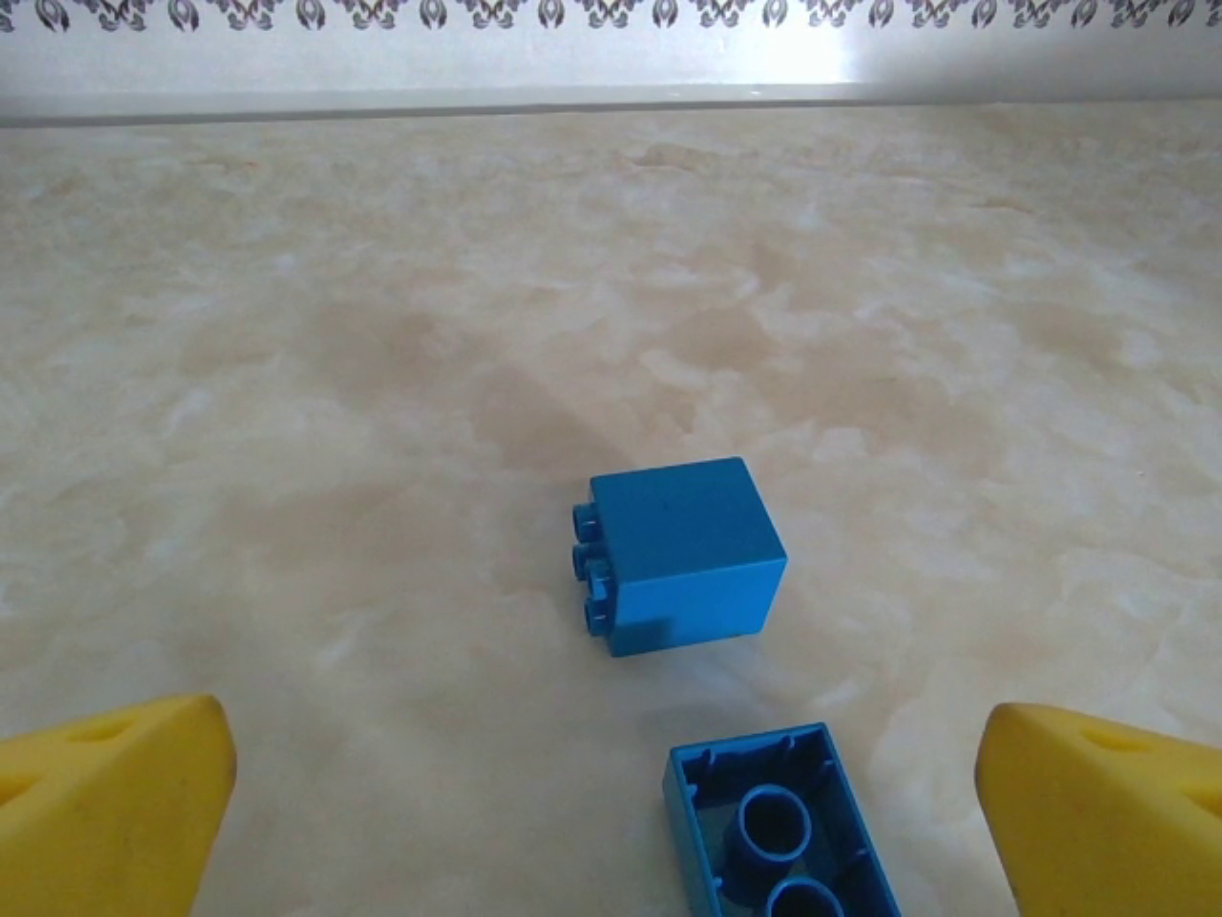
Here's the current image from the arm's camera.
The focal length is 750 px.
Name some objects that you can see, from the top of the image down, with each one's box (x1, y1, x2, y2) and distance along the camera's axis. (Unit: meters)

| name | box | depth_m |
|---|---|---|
| blue toy brick | [573, 457, 787, 655] | 0.165 |
| blue toy brick | [663, 724, 899, 917] | 0.142 |

